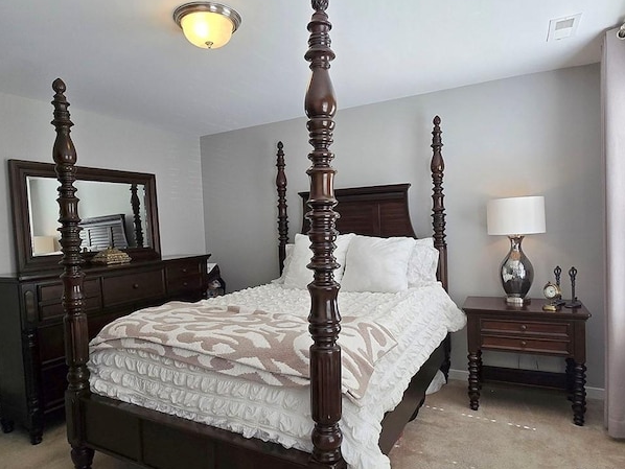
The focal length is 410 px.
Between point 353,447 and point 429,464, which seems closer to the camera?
point 353,447

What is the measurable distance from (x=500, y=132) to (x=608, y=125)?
0.93 meters

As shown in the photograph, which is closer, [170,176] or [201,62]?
[201,62]

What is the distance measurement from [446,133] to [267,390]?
2635 mm

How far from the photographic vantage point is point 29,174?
10.1 feet

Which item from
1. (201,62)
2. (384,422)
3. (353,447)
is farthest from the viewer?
(201,62)

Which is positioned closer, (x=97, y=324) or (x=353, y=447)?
(x=353, y=447)

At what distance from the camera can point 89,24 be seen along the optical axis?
210cm

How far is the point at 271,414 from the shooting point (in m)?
1.58

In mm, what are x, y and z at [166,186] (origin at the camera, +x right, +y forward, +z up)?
(-1529, 4291, 503)

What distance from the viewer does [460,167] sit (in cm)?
334

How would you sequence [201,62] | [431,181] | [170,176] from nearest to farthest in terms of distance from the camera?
[201,62] < [431,181] < [170,176]

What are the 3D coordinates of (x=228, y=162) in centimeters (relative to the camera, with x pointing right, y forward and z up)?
(-93, 452, 79)

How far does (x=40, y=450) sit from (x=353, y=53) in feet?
10.3

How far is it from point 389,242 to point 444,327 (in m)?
0.75

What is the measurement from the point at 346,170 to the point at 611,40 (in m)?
2.10

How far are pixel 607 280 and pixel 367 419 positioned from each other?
177 centimetres

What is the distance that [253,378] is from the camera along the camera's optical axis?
163 cm

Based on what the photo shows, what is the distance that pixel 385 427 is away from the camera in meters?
1.75

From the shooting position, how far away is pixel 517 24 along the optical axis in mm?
2284

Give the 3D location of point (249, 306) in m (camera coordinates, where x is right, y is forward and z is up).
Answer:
(-0.40, 2.59, -0.46)

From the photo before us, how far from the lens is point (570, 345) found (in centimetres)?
256

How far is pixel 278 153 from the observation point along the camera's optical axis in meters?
4.05
